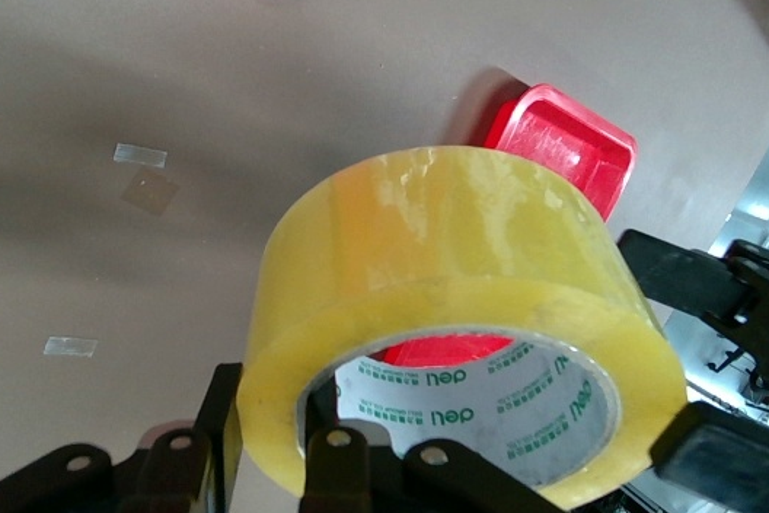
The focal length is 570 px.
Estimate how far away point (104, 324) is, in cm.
36.9
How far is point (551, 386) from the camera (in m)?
0.164
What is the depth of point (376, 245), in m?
0.123
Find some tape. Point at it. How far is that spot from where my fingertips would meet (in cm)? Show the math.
Where the fingertips would meet: at (275, 396), depth ≈ 16.4 cm
Tape: at (433, 241), depth ≈ 11.9 cm
Forward = object depth − fingertip depth = 11.9 − 16.4 = -4.5 cm
Right of the fingertips ≈ 3.6 cm
Down from the fingertips ≈ -5.0 cm
Total distance = √(forward² + right² + down²) = √((-4.5)² + 3.6² + (-5.0)²) = 7.6 cm
